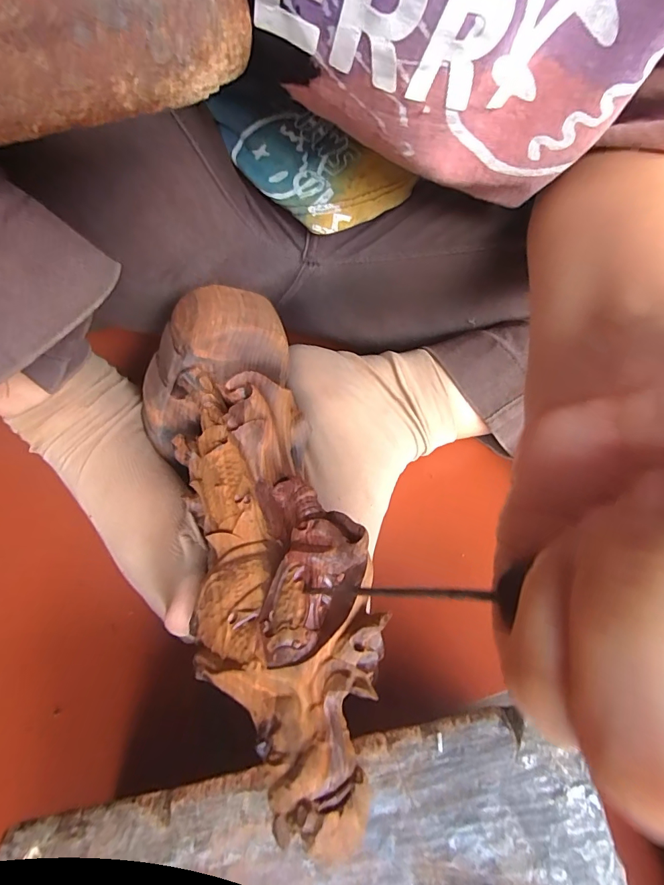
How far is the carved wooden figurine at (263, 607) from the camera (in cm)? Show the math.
Endpoints: (214, 286), (334, 861)
True size ~ 26.6 cm
Size in the image = sqrt((334 - 214)**2 + (861 - 286)**2) = 587 px
Focal length ~ 420 px
Depth = focal length * true size / size in the image = 420 * 26.6 / 587 = 19.0 cm
